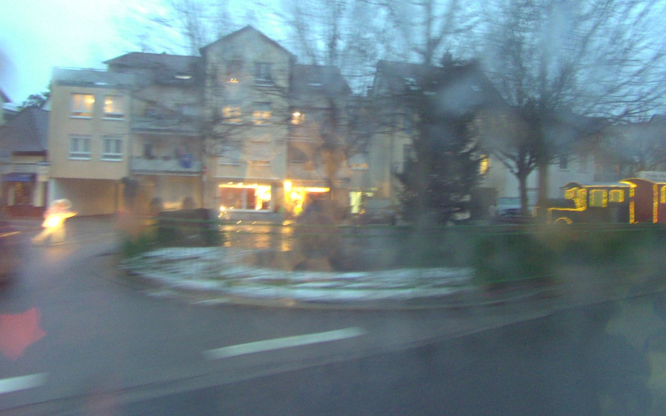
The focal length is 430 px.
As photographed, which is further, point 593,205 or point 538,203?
point 593,205

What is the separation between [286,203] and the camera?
30750mm

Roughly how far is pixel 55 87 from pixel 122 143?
5.60 meters

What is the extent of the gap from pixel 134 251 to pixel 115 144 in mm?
25409

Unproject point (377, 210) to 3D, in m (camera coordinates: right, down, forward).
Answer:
(2.16, 0.10, 21.11)

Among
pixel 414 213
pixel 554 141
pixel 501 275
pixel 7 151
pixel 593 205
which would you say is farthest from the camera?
pixel 7 151

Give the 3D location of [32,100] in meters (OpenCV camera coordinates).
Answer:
(-19.79, -6.82, 27.32)

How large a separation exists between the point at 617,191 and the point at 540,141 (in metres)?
6.36

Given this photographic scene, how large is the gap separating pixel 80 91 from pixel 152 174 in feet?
23.1

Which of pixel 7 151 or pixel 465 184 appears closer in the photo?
pixel 465 184

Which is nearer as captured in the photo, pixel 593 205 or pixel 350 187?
pixel 593 205

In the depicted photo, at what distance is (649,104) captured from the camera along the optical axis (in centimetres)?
1244

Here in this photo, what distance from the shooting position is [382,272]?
24.5 ft

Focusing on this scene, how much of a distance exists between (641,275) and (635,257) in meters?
0.66

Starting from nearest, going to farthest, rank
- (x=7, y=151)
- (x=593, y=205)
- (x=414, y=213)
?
(x=414, y=213) < (x=593, y=205) < (x=7, y=151)

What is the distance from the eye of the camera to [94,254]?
379 inches

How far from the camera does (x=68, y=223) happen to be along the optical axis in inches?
473

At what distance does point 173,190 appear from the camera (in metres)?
30.8

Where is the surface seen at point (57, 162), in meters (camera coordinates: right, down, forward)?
(-18.53, -2.94, 28.04)

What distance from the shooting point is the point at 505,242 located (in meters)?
6.86

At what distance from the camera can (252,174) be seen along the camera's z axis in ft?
97.1

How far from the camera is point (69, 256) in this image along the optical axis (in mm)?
9239

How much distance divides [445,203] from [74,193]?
26276 millimetres
